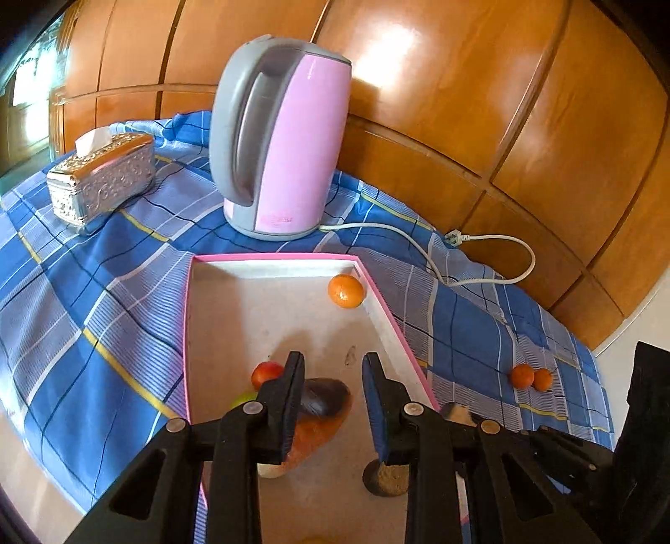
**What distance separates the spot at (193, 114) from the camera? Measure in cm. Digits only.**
40.4

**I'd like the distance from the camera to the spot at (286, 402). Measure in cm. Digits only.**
8.3

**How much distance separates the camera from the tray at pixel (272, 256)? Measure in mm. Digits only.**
257

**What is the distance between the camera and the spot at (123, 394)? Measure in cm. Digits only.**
13.6

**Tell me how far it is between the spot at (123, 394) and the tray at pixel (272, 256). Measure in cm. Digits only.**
19.4

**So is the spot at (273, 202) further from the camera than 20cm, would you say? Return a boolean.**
true

